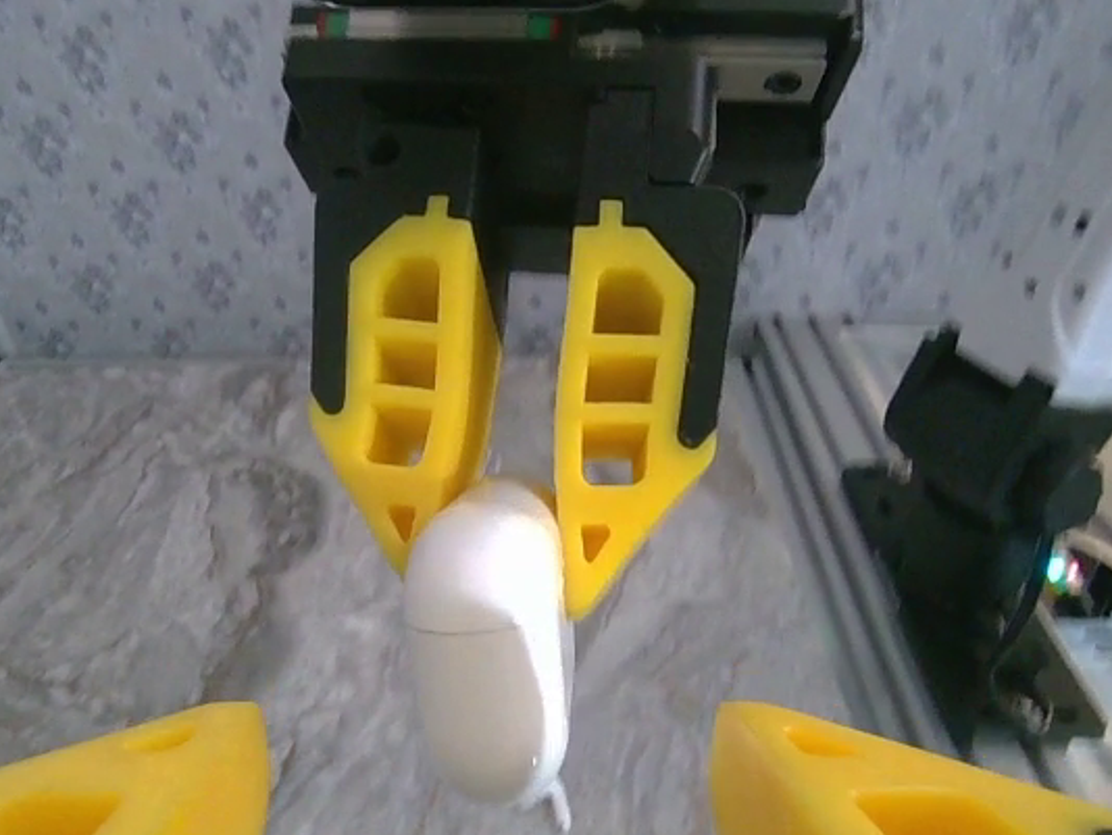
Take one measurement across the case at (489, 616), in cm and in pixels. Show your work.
True span ~ 4.5 cm
Endpoints: (489, 479), (489, 802)
Span in the image = 802 - 479 = 323 px
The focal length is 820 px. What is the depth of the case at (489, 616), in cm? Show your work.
Distance = focal length * true span / span in the image = 820 * 4.5 / 323 = 11.4 cm
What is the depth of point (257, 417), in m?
0.604
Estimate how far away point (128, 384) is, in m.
0.648
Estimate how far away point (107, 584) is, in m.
0.477
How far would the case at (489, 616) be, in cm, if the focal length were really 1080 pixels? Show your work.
Distance = focal length * true span / span in the image = 1080 * 4.5 / 323 = 15.0 cm
